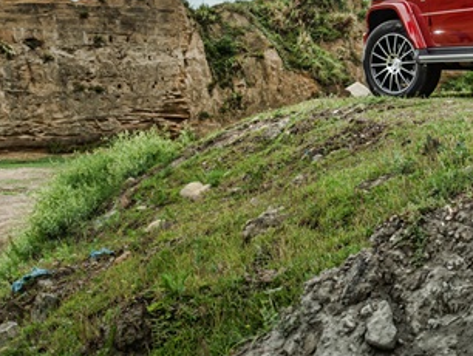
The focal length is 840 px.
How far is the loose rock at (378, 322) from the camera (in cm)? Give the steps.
Opposite edges: (382, 300), (379, 350)
Real size ≈ 24.1 cm
Size in the image = √((382 - 379)² + (350 - 300)²) = 50 px
Depth = focal length × real size / size in the image = 840 × 24.1 / 50 = 404.9 cm
